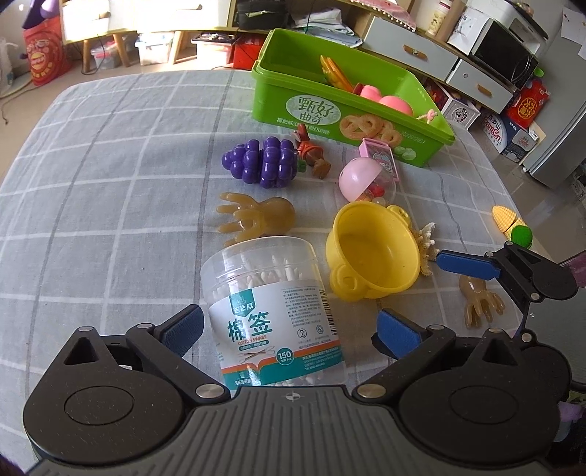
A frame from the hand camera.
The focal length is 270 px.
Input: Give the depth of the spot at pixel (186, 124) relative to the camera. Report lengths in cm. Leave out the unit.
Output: 26.5
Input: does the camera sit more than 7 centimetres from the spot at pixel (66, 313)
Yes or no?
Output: Yes
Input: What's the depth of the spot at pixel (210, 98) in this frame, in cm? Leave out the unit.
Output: 29.6
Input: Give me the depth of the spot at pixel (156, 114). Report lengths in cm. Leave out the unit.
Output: 26.6
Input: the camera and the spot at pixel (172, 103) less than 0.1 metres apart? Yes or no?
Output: No
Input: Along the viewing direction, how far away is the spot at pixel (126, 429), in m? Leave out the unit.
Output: 0.040
